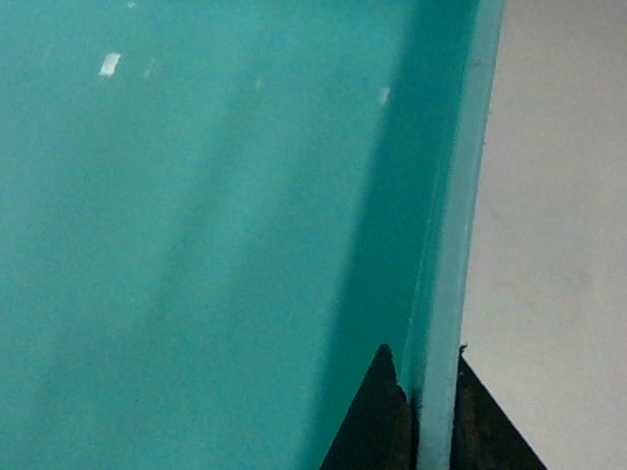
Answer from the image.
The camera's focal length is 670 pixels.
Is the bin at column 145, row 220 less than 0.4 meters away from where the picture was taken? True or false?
True
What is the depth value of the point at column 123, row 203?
0.212 meters
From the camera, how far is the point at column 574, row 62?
0.314 meters
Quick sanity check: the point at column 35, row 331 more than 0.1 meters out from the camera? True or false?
True
